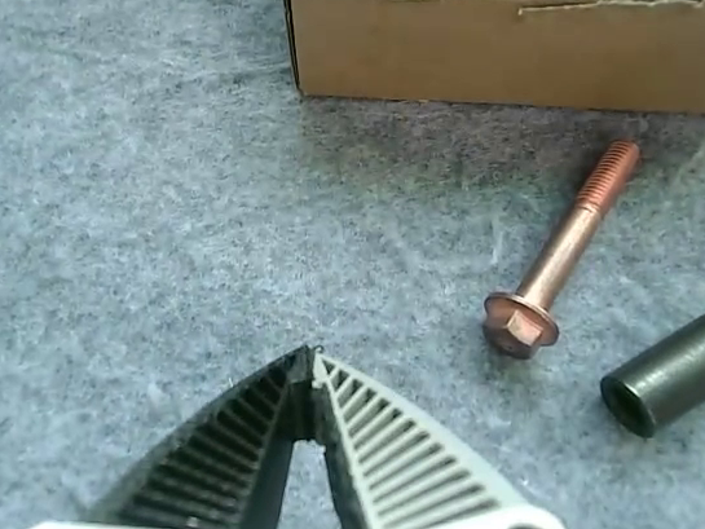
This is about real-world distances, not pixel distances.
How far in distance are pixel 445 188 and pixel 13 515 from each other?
0.142 meters

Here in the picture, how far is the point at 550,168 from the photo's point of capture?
17.4cm

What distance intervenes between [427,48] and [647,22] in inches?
2.07

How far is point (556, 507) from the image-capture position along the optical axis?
0.477ft

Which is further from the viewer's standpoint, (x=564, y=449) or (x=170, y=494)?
(x=564, y=449)

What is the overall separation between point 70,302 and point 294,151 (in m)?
0.076

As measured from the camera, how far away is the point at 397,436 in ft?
0.330

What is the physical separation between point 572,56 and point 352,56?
58 millimetres

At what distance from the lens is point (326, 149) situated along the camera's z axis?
17.5 centimetres

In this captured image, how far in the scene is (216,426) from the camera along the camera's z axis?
9.9cm

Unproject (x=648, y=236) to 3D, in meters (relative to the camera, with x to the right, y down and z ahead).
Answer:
(0.084, -0.008, 0.167)

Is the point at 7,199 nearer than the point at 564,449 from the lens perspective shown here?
No

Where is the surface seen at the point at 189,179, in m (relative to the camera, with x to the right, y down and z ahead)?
(-0.048, -0.025, 0.172)

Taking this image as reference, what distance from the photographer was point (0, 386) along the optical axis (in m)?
0.153

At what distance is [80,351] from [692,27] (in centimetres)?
17.5

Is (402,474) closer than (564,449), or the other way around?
(402,474)

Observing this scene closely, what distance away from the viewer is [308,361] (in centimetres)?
12.2

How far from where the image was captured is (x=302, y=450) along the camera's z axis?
149 millimetres

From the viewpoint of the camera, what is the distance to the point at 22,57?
0.185 m

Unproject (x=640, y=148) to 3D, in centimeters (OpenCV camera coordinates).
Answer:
(8.6, -3.5, 17.6)

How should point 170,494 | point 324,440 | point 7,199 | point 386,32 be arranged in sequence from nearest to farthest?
point 170,494 → point 324,440 → point 386,32 → point 7,199

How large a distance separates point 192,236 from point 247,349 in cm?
3.7

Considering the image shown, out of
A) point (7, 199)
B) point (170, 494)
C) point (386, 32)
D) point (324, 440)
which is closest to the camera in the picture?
point (170, 494)
